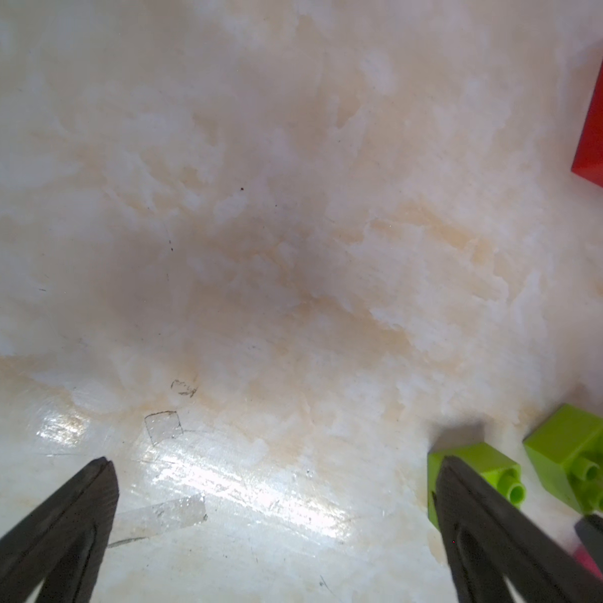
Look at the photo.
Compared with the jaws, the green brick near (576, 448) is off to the right.
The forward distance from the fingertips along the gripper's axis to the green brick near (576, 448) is 4.2 cm.
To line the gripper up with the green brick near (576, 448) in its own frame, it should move 13.7 cm right and 4.1 cm down.
